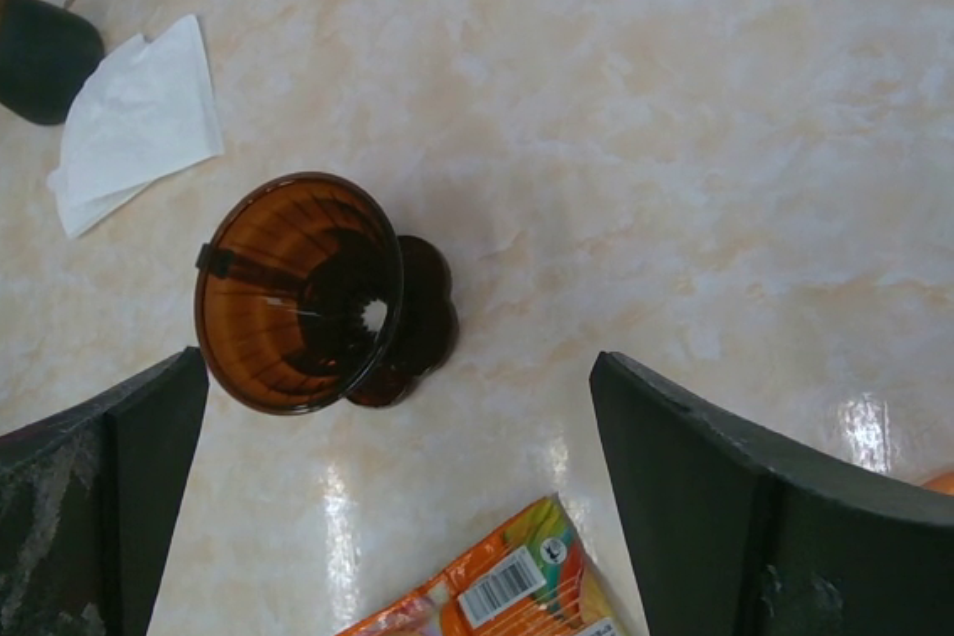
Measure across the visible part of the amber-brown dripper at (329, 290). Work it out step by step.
True size: about 12.2 cm
Endpoints: (196, 302), (449, 280)
Size in the image = sqrt((449 - 196)^2 + (302 - 280)^2) = 254 px
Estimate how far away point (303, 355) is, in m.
0.335
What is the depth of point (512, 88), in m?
0.351
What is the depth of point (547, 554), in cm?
28.2
